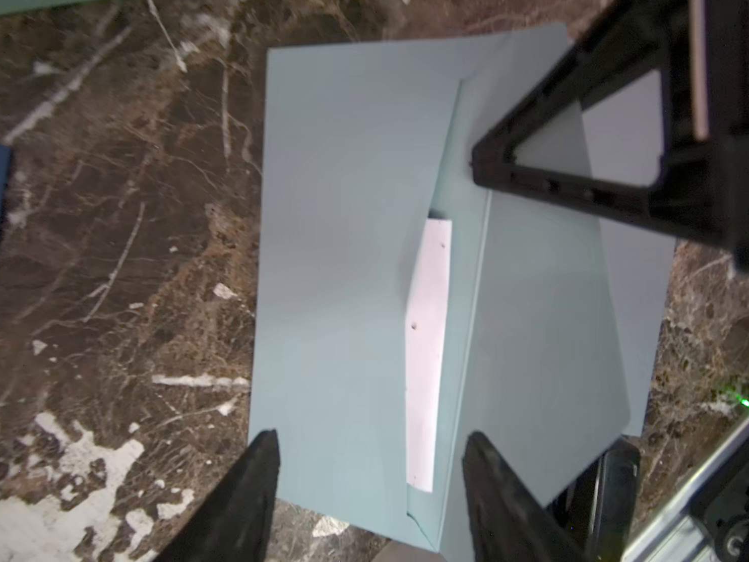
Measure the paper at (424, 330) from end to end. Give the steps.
True span ≈ 11.5 cm
Opposite edges: (412, 485), (434, 219)
Span in pixels = √((434 − 412)² + (485 − 219)²) = 267 px
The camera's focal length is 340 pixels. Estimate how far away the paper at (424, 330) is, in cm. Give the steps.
Depth = focal length × true span ÷ span in pixels = 340 × 11.5 ÷ 267 = 14.6 cm
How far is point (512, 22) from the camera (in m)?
0.206
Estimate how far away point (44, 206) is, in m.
0.173
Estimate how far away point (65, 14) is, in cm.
17.0
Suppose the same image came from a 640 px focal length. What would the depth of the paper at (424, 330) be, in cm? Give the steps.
Depth = focal length × true span ÷ span in pixels = 640 × 11.5 ÷ 267 = 27.6 cm
